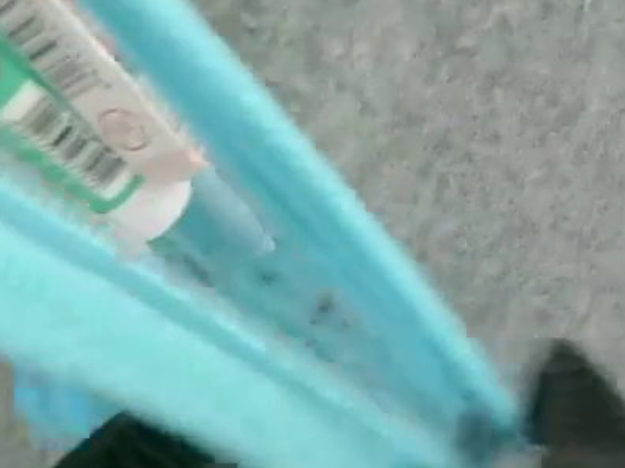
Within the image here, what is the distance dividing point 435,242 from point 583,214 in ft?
0.236

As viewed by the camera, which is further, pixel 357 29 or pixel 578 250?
pixel 578 250

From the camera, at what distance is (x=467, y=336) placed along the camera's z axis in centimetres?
26.7

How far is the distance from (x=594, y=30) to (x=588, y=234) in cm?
8.1

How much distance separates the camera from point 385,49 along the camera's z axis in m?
0.208

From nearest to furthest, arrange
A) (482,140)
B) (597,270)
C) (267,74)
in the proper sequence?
(267,74), (482,140), (597,270)

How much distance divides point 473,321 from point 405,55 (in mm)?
107

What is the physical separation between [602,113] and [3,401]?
0.220 m

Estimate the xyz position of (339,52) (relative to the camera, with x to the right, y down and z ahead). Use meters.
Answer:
(0.008, -0.051, 0.201)

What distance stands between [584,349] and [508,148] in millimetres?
114

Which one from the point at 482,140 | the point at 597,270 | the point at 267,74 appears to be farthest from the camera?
the point at 597,270

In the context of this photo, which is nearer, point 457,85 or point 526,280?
point 457,85

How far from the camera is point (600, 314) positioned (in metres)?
0.303

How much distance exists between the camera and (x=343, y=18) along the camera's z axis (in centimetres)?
19.8

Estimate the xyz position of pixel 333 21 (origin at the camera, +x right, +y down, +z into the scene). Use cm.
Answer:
(0.6, -5.9, 19.7)

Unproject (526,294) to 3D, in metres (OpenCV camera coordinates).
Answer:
(0.084, 0.024, 0.275)

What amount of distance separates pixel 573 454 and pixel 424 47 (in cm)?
14.8

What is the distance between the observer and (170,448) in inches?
3.97

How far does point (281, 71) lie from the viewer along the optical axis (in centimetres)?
19.5

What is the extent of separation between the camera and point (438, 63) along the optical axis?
0.218 meters

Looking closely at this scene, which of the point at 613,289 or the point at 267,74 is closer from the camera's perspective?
the point at 267,74

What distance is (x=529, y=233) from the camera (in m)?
0.264

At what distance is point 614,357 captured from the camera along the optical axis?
31.9 centimetres
